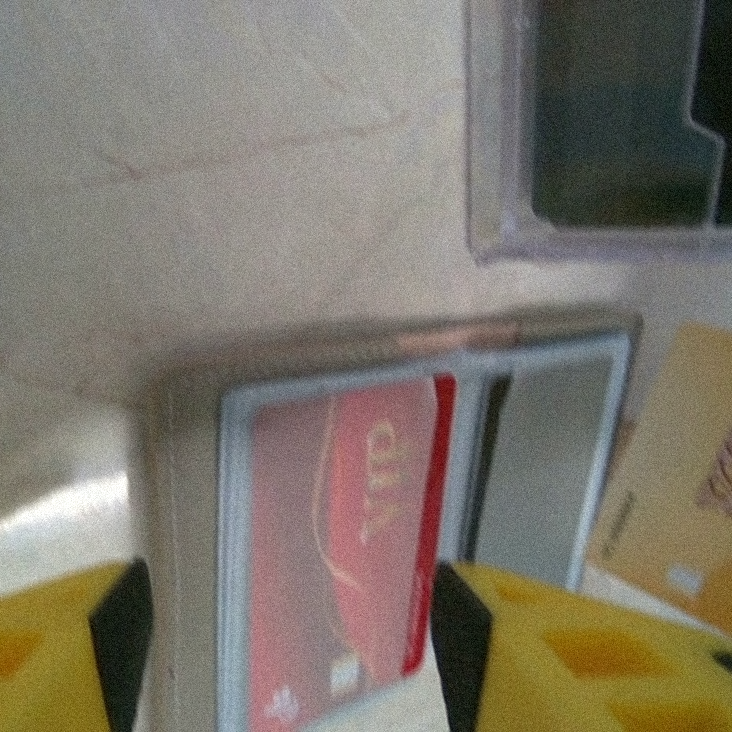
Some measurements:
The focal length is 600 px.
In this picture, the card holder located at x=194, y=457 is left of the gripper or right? Left
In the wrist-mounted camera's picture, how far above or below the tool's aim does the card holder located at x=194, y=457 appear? Up 0.3 inches
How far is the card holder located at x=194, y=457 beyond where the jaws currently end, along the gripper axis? Approximately 1.0 inches
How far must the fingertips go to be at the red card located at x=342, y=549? Approximately 1.8 inches
